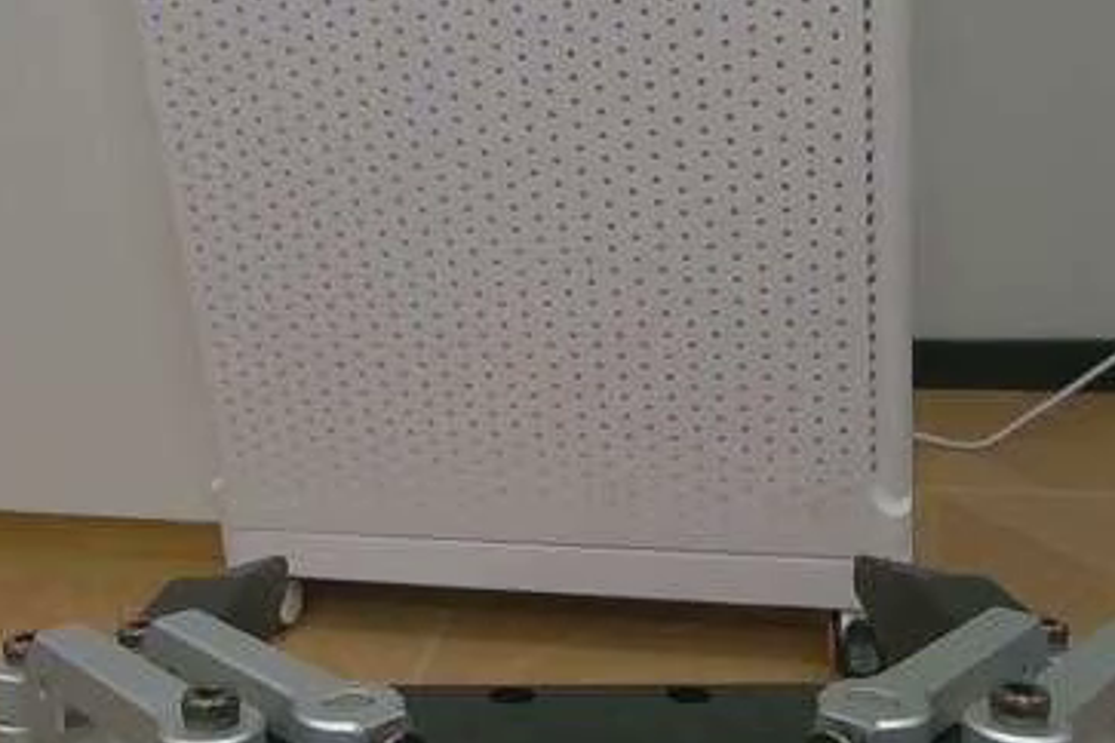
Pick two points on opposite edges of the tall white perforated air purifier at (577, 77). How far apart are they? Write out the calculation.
True size ≈ 53.8 cm
Edges: (152, 80), (902, 75)
Size in pixels = √((902 − 152)² + (80 − 75)²) = 750 px
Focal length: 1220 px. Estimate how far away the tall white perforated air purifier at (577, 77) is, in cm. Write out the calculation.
Depth = focal length × true size ÷ size in pixels = 1220 × 53.8 ÷ 750 = 87.5 cm
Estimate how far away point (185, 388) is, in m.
1.06
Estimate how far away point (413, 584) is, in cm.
110.7
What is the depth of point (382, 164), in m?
0.89
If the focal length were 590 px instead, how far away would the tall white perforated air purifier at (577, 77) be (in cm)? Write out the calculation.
Depth = focal length × true size ÷ size in pixels = 590 × 53.8 ÷ 750 = 42.3 cm
